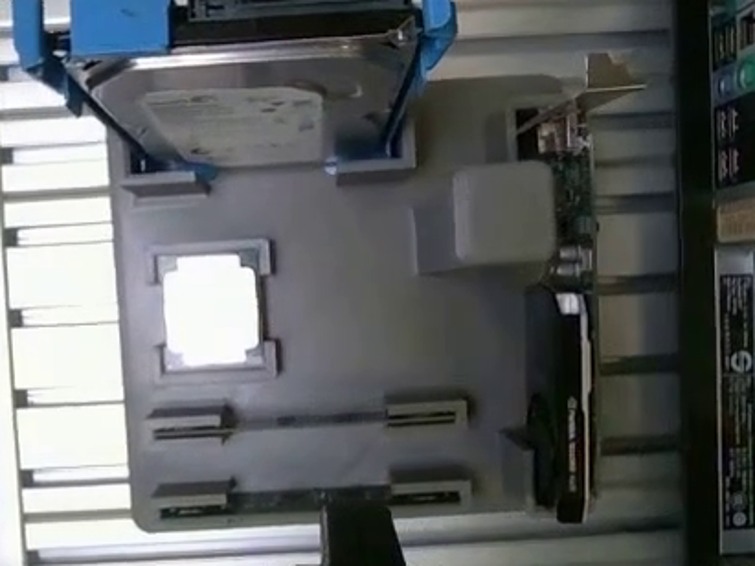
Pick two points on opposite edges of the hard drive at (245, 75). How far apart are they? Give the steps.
Physical span ≈ 11.2 cm
Edges: (47, 83), (431, 69)
Span in pixels = √((431 − 47)² + (83 − 69)²) = 384 px
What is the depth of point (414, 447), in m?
0.34
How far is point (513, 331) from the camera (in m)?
0.34
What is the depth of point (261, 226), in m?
0.34
